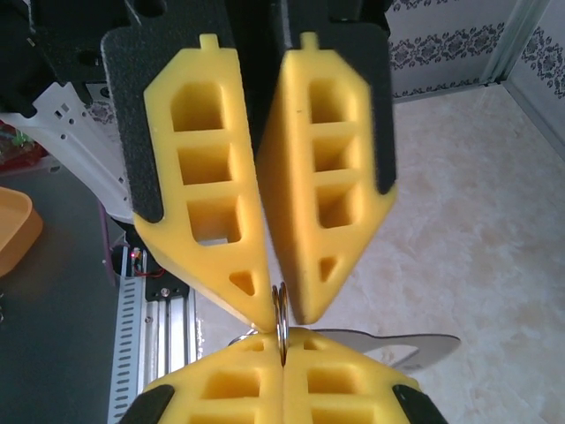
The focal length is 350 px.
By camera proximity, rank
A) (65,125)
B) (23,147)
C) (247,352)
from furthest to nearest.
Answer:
(23,147) → (65,125) → (247,352)

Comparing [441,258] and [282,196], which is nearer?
[282,196]

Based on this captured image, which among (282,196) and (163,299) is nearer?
(282,196)

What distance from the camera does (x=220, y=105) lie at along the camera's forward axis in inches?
3.00

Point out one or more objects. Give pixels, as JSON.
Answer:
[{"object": "keyring", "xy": [281, 325]}]

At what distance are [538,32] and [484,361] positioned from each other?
661mm

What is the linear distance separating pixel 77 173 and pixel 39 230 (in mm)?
336

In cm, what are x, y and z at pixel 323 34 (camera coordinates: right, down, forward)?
(0.9, -4.1, 7.9)

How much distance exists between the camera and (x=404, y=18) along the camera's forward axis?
67.9cm

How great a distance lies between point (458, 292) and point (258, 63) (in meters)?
0.537

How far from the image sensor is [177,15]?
71 millimetres

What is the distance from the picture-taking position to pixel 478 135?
27.41 inches

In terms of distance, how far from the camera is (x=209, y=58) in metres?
0.072

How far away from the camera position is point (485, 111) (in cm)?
72.8

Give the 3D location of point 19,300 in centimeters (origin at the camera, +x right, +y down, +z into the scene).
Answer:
(-45.3, 14.6, 59.1)

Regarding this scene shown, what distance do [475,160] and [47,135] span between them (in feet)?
2.254

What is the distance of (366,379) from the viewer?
6.6cm

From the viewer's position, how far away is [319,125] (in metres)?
0.079
